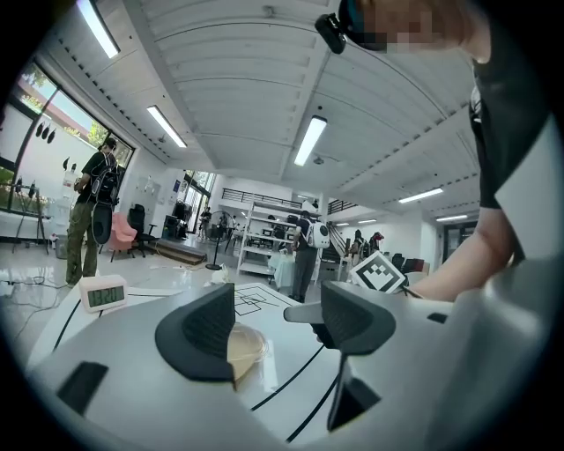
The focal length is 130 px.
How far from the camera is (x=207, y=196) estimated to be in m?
4.165

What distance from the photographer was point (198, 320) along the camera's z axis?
1.93 inches

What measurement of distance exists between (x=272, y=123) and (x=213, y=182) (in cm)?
308.1

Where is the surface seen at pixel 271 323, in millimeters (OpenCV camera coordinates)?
(-29, 326, 366)

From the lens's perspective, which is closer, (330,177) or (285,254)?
(285,254)

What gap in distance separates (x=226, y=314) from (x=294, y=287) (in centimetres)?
239.9

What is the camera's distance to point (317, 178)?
351.8cm

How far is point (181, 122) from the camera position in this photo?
1878mm

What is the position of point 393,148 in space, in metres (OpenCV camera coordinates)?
(2.011, -1.327, 1.764)

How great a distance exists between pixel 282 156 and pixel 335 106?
61.75 inches

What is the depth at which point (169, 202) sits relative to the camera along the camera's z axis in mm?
3519

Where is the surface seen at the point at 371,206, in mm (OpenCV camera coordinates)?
(3146, -556, 4079)

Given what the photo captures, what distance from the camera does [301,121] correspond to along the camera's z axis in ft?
5.814

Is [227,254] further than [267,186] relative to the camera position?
No

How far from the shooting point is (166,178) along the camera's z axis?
3224 millimetres

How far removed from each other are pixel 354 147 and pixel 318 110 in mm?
1027

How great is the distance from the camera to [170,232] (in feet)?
11.576

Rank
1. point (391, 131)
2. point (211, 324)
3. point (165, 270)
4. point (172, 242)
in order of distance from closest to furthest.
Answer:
point (211, 324), point (391, 131), point (165, 270), point (172, 242)

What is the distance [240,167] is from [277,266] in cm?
291.4

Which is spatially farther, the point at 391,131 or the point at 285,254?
the point at 285,254

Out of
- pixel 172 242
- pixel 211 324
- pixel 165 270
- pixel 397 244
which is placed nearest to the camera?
pixel 211 324

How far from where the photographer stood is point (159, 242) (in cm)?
270.2

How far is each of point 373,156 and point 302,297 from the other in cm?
301.5
